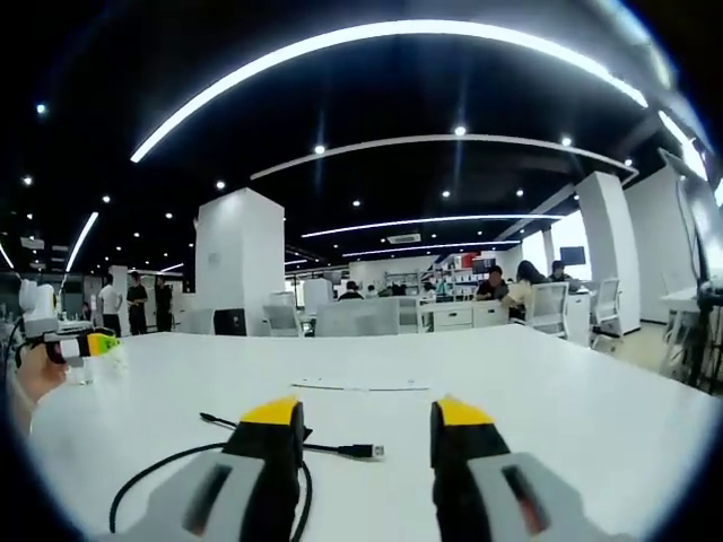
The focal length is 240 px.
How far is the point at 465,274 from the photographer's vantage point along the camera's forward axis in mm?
5106

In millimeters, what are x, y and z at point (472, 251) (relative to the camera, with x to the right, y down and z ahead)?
(2541, -873, 5151)

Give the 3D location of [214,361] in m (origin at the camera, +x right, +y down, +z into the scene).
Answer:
(-0.497, 0.243, 0.647)

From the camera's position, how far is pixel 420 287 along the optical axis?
528.9cm

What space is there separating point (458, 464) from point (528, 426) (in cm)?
26.4

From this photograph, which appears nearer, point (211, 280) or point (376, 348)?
point (376, 348)

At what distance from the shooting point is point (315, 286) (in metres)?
2.66

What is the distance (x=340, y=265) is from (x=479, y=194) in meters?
3.43

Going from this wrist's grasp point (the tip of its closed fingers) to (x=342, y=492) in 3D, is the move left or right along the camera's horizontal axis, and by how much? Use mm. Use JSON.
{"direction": "left", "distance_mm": 32}

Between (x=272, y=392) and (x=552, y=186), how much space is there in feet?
18.03

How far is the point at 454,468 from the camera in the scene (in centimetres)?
6.0

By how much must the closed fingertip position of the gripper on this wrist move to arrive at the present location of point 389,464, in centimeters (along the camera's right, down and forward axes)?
(1.5, 13.6, 7.9)

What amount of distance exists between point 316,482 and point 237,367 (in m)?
0.54

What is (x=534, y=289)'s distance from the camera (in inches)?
66.37

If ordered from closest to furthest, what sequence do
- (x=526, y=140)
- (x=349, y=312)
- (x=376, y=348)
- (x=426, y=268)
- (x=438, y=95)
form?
(x=376, y=348), (x=349, y=312), (x=438, y=95), (x=526, y=140), (x=426, y=268)

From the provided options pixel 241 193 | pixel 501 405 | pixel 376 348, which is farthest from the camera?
pixel 241 193

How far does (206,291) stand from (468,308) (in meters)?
3.37

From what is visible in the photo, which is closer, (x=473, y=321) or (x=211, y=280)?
(x=473, y=321)

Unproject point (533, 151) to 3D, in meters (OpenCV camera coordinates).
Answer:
(2.572, -2.079, 2.486)

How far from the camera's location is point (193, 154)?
83.37 inches

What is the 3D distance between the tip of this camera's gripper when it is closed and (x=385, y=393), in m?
0.32

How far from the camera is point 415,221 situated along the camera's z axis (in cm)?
501.9

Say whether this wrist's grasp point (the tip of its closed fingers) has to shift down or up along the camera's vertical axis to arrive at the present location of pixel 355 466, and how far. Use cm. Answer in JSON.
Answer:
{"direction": "down", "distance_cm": 13.9}

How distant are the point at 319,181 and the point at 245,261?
1799mm

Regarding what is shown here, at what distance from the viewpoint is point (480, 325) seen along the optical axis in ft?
7.09

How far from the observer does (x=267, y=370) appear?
1.907 ft

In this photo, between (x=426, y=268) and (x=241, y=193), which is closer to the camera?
(x=241, y=193)
